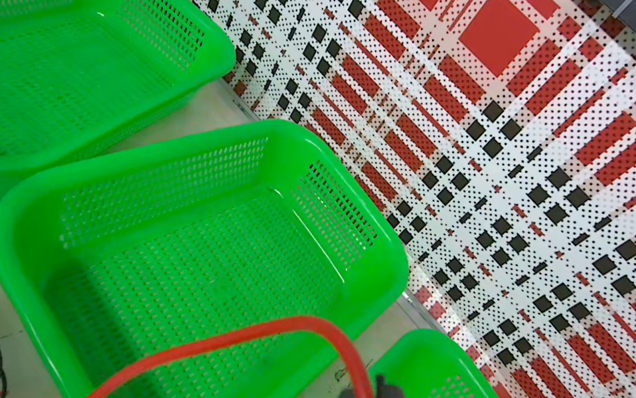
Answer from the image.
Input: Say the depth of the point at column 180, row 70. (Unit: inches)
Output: 27.0
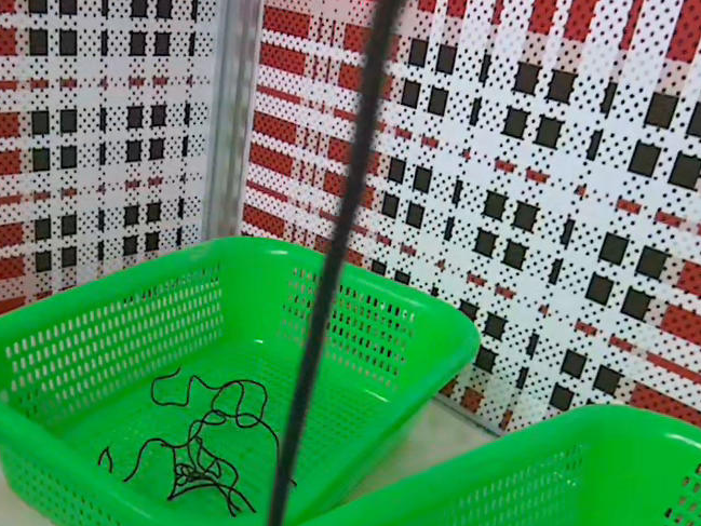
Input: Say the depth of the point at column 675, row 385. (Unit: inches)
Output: 24.6
